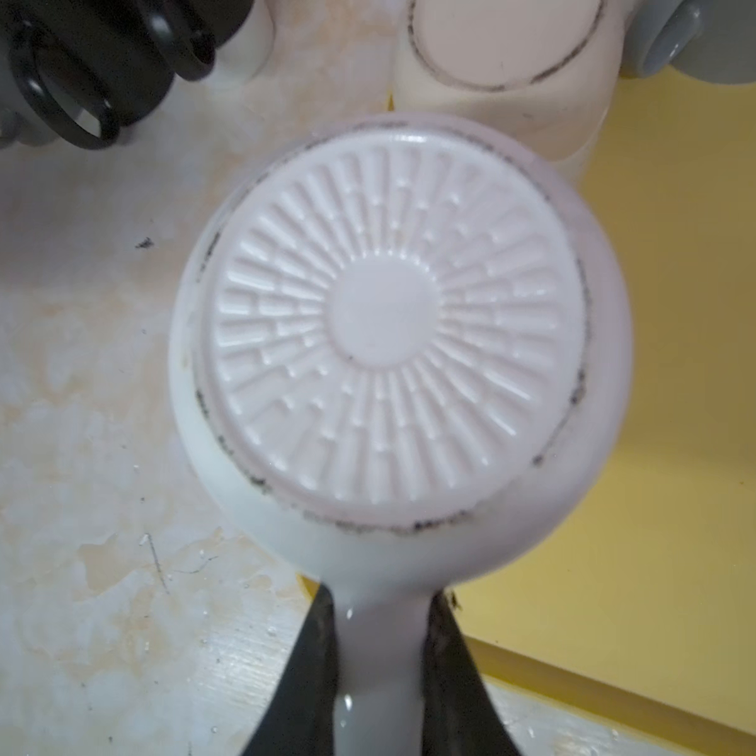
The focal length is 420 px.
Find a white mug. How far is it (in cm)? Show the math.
Location: (393, 341)
Opposite edges: (226, 512), (629, 314)
Span in pixels = √((629 - 226)² + (512 - 314)²) = 449 px
Physical span ≈ 7.8 cm
Depth = focal length · physical span / span in pixels = 420 · 7.8 / 449 = 7.3 cm
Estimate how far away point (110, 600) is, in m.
0.248
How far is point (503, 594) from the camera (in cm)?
19.7
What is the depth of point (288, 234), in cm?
8.5
